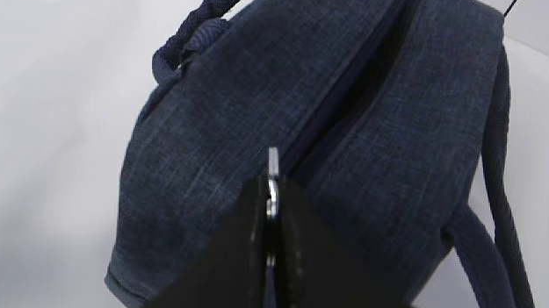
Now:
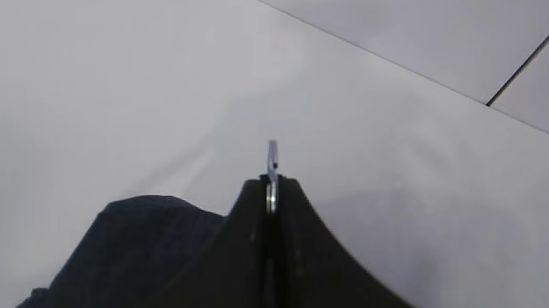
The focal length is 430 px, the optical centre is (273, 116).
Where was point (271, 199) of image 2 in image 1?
on the gripper
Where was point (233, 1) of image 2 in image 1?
out of view
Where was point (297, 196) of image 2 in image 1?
on the gripper
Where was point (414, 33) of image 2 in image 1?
out of view
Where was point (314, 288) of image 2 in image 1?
on the gripper
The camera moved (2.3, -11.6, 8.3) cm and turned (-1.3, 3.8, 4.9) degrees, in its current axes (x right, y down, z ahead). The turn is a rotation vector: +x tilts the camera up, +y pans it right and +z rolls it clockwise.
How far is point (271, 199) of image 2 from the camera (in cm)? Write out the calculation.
Match in image 1: it moves with the camera, so can't triangulate
Estimated depth ≈ 10.3 cm
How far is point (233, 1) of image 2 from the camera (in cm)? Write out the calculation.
Match in image 1: out of view, so can't triangulate
Estimated depth ≈ 45.1 cm
